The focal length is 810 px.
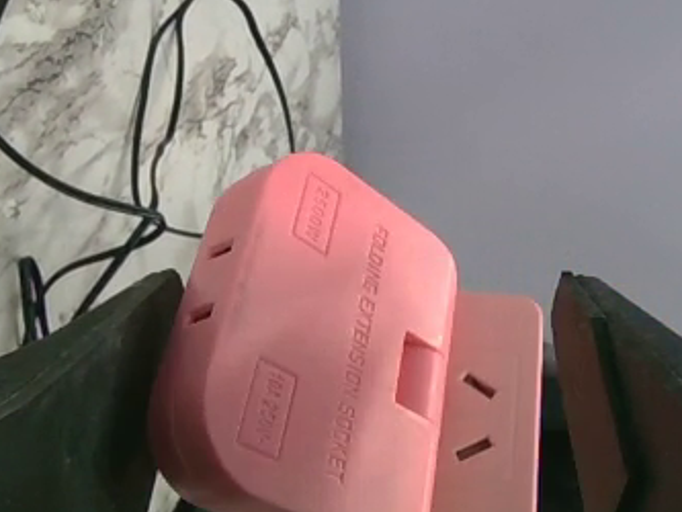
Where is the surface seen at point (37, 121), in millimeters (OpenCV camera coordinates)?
(-107, -48, 290)

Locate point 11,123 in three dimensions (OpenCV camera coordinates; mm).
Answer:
(-110, -45, 275)

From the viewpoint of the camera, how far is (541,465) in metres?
0.264

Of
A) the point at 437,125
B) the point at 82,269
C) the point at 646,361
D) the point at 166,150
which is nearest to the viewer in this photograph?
the point at 646,361

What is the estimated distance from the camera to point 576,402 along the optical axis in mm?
143

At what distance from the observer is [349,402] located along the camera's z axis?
0.474 feet

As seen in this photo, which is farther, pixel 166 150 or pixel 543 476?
pixel 166 150

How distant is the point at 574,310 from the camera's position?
14.0cm

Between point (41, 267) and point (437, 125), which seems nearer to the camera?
point (41, 267)

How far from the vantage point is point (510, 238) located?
33.23 inches

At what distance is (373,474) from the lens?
0.144 metres

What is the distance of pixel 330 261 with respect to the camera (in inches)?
5.88

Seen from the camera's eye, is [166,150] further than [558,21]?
No

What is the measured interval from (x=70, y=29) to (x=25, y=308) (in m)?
0.104

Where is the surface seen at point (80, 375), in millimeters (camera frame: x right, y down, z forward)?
(-33, 15, 107)

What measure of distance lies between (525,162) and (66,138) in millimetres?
575

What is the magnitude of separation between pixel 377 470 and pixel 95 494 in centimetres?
5.1

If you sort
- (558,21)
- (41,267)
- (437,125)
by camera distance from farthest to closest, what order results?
(437,125) > (558,21) > (41,267)

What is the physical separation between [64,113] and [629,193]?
62.5 cm

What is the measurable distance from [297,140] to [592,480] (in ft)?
1.761

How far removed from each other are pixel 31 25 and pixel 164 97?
0.373 feet

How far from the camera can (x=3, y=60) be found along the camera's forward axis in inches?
10.49

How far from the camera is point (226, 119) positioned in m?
0.479
